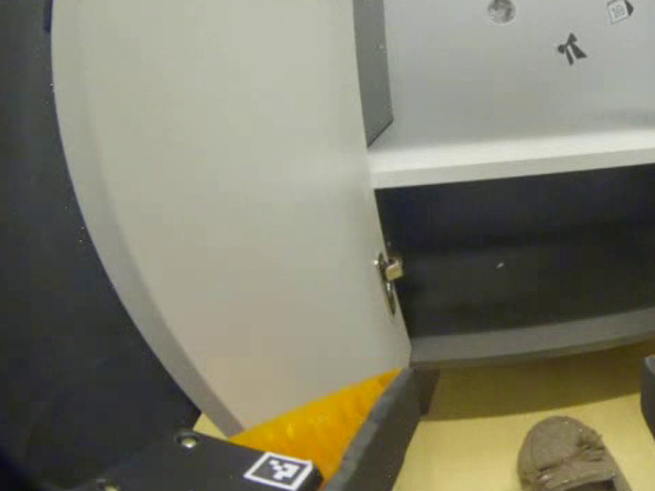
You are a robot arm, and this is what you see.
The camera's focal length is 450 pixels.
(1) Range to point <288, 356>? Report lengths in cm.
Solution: 19.8 cm
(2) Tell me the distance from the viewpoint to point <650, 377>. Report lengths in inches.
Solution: 4.2 in
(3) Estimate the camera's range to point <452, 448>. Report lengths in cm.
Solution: 41.6 cm
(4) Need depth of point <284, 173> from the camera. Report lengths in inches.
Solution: 8.1 in
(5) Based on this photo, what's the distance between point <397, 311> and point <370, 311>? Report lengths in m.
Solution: 0.083 m
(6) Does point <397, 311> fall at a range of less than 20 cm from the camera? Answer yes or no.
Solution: No
